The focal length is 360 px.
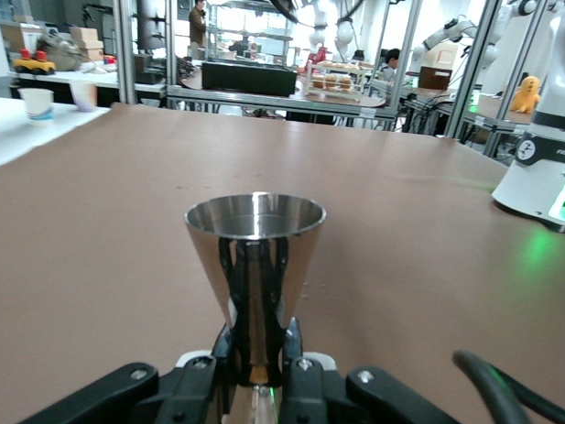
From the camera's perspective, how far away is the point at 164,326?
0.328 m

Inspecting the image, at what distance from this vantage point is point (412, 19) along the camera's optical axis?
5.733 ft

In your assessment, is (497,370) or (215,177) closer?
(497,370)

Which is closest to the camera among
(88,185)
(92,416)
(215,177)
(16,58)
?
(92,416)

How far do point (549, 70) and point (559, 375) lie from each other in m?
0.566

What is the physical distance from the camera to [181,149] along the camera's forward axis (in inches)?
32.52

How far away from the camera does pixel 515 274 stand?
0.484 metres

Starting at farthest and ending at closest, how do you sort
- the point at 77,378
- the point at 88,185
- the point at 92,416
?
the point at 88,185 → the point at 77,378 → the point at 92,416

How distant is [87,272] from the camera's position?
1.270ft

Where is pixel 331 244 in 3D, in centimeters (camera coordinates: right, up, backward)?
(6.9, -4.6, -50.5)

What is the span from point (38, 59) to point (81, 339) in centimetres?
189.7

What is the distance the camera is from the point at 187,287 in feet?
1.258

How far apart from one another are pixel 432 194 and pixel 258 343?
70.1 centimetres

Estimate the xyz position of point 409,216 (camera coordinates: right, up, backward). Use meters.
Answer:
(0.224, -0.008, -0.623)

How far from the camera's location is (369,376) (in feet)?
0.356

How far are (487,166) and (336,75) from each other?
1275 mm

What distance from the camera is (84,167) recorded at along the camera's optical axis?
0.664 meters

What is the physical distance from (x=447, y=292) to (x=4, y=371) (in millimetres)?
444

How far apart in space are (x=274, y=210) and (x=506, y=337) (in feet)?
1.160

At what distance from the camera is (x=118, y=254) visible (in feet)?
1.392

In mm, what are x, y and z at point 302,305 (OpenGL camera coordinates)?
(21, -100, -378)

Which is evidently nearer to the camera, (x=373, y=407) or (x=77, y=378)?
(x=373, y=407)

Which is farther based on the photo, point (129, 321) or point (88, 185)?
point (88, 185)
